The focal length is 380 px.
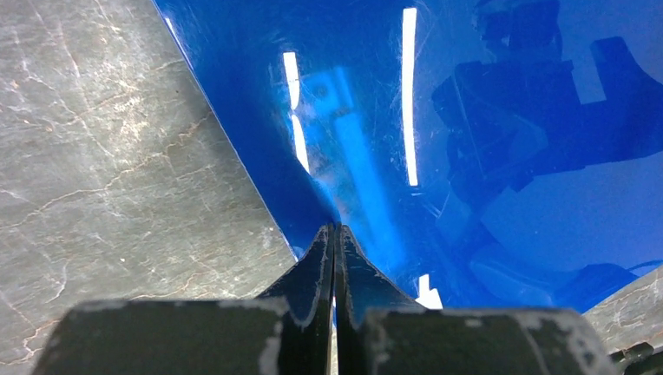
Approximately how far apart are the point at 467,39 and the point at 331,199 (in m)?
0.08

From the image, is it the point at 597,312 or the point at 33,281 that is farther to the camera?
the point at 597,312

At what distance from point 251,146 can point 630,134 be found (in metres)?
0.20

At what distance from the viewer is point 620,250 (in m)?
0.24

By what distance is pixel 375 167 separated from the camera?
0.16 metres

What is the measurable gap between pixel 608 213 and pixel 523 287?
0.07 m

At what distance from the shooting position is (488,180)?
0.18 metres

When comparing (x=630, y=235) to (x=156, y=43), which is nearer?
(x=156, y=43)

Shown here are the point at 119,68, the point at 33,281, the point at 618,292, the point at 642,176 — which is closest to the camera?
the point at 119,68

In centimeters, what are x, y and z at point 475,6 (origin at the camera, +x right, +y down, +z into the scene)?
(5.5, -6.9, 14.2)

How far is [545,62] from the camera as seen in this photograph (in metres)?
0.16

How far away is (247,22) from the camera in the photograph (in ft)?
0.40

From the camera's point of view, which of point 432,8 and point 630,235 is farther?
point 630,235

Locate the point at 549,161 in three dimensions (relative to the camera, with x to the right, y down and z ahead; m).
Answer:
(0.111, -0.013, 0.188)

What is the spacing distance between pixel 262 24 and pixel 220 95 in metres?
0.03

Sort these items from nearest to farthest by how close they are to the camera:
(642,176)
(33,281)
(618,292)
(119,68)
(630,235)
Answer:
(119,68), (33,281), (642,176), (630,235), (618,292)

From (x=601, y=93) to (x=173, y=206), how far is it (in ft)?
0.66

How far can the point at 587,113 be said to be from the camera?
18.1cm

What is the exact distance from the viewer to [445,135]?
6.42 inches

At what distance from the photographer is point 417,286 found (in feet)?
0.65

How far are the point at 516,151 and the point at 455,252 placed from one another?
0.194 ft

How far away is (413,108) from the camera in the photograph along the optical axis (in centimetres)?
15.3

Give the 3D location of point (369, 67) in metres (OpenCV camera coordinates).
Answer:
(0.014, -0.045, 0.140)
